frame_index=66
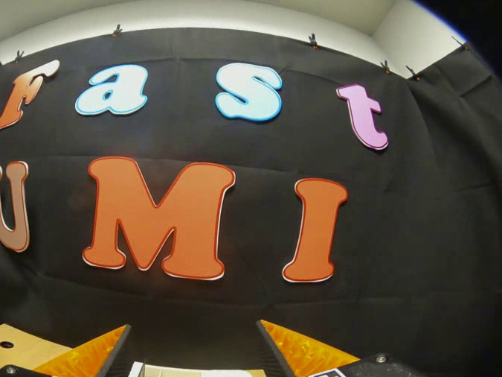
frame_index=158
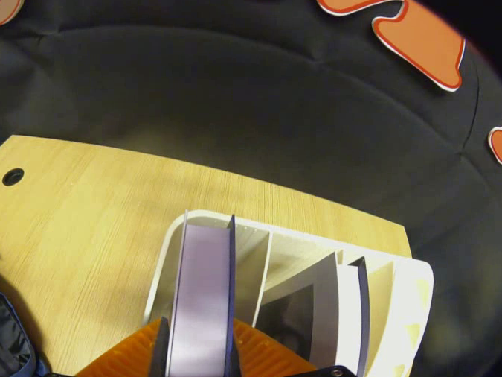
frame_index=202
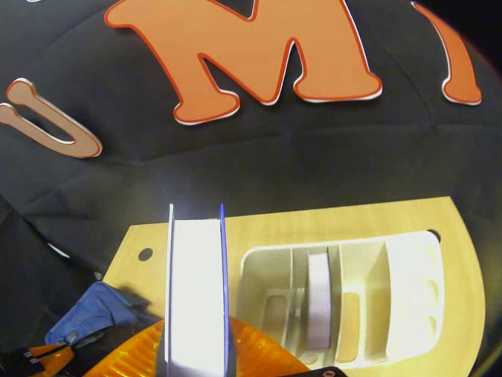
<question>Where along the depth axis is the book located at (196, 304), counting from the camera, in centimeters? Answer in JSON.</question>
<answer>{"estimate_cm": 11.3}</answer>
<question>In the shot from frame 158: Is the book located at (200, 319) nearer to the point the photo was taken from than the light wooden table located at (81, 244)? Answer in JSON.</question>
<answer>{"estimate": true}</answer>
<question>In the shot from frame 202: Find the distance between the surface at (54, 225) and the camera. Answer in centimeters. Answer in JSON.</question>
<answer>{"estimate_cm": 67.6}</answer>
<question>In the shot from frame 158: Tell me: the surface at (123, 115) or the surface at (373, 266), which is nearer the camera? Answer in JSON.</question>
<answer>{"estimate": "surface at (373, 266)"}</answer>
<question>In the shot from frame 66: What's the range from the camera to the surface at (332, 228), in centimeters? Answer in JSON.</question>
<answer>{"estimate_cm": 61.0}</answer>
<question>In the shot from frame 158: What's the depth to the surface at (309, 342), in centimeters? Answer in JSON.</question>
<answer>{"estimate_cm": 12.5}</answer>
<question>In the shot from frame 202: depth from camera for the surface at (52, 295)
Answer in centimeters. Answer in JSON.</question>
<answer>{"estimate_cm": 65.9}</answer>
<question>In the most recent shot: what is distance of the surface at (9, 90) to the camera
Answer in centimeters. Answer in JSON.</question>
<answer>{"estimate_cm": 25.0}</answer>
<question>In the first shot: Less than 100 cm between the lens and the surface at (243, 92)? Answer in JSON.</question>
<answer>{"estimate": true}</answer>
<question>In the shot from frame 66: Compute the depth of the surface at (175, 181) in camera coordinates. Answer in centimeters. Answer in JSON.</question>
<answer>{"estimate_cm": 54.2}</answer>
